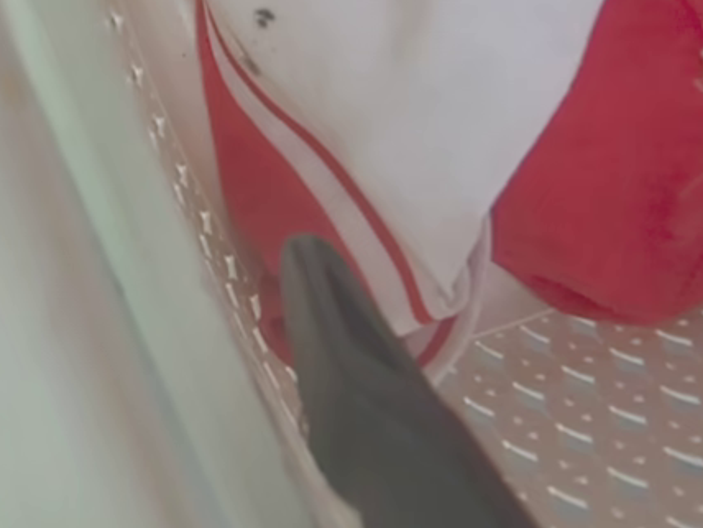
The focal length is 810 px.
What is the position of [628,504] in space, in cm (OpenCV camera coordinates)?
(5.6, 5.0, 19.0)

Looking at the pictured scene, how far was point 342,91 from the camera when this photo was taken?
0.614ft

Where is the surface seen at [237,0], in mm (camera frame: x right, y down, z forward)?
(-26, -62, 187)

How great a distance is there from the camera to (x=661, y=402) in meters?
0.210

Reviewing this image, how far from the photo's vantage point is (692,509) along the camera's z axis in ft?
0.612

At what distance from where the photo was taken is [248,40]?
7.51 inches

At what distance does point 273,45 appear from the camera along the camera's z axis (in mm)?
189

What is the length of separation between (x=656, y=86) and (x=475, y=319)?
81 millimetres

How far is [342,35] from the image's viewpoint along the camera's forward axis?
181 mm

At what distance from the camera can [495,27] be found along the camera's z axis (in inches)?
6.76

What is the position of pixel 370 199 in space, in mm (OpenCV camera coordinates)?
(4, -15, 197)

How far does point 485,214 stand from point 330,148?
0.123 ft

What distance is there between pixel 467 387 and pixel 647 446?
1.70 inches

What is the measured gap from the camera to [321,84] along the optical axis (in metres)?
0.188

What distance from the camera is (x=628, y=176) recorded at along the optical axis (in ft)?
0.602

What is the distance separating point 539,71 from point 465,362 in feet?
0.283

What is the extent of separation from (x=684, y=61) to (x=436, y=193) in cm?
5.3
